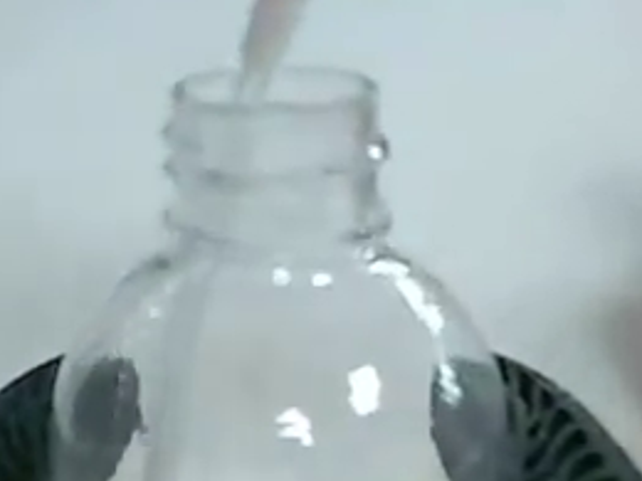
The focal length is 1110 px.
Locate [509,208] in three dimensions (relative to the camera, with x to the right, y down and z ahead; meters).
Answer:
(0.062, -0.011, 0.368)

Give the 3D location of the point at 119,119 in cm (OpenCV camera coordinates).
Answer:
(-7.5, -4.5, 41.3)

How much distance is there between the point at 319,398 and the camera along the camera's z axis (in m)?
0.107

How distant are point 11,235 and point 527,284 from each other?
16.1 centimetres

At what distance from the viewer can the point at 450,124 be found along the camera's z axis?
1.354 feet

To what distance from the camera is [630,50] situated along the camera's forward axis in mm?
468

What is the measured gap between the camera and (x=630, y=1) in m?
0.507

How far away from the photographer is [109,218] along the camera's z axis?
358 millimetres

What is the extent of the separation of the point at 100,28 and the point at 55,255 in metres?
0.168

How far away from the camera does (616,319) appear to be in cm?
32.2

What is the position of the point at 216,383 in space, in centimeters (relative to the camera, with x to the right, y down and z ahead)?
(-1.0, 1.4, 10.8)

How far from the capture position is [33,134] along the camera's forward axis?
40.3 cm

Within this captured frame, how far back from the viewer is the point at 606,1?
50.6cm

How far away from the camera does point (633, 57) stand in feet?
1.513
